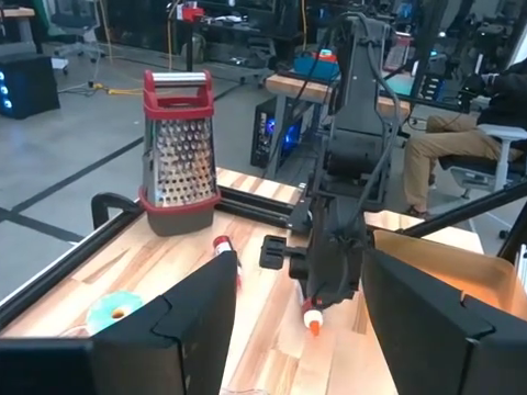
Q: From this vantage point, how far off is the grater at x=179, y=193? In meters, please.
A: Estimated at 0.680 m.
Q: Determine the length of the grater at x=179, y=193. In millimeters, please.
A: Approximately 311 mm.
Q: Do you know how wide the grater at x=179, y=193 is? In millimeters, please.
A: Somewhere near 128 mm.
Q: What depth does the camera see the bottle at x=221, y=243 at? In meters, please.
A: It's about 0.666 m away.
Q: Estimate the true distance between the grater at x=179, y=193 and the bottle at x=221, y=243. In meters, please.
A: The distance is about 0.124 m.
